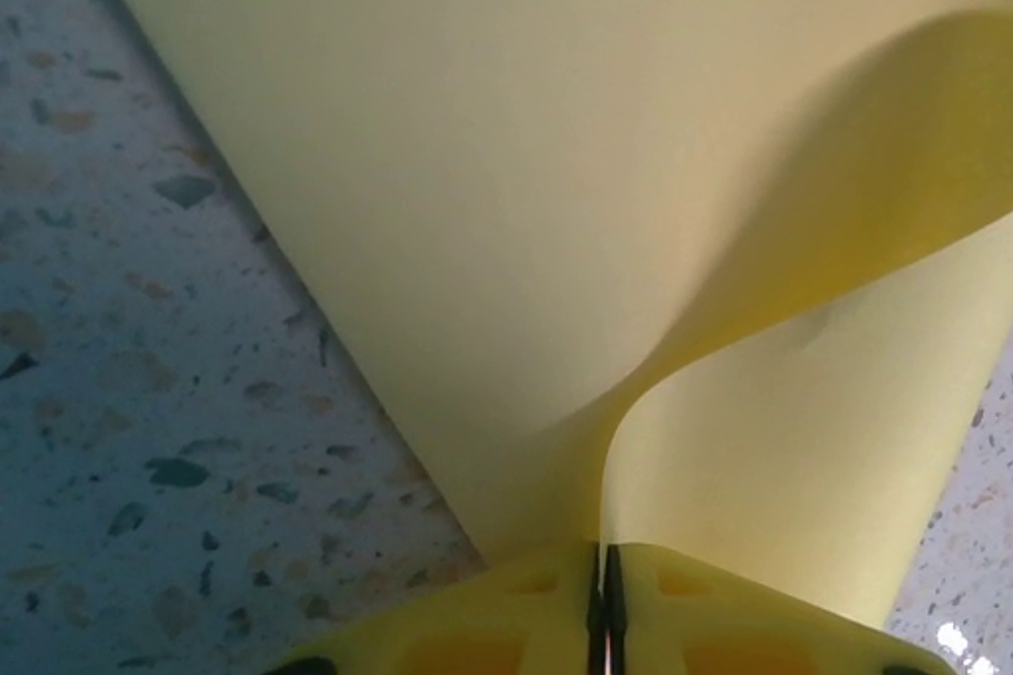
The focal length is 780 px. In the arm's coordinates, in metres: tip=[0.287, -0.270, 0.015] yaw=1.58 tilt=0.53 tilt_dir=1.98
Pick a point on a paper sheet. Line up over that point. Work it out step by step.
Paper sheet: at (630, 145)
Spot straight below the gripper: (591, 559)
Gap right in the image ≈ 0.004 m
Gap up in the image ≈ 0.051 m
Image right, in the arm's axes = (cos(yaw), sin(yaw)) = (cos(1.58), sin(1.58)) = (-0.009, 1.000)
Image up, in the arm's axes = (-sin(yaw), cos(yaw)) = (-1.000, -0.009)
Move = gap right · image right + gap up · image up = 0.004 · (-0.009, 1.000) + 0.051 · (-1.000, -0.009) = (-0.051, 0.004) m
Target = tip + move = (0.287, -0.270) + (-0.051, 0.004) = (0.236, -0.266) m
Length of the move = √((-0.051)² + 0.004²) = 0.051 m
Lined up before the move (within 0.02 m)? 0.051 ≥ 0.02, so no
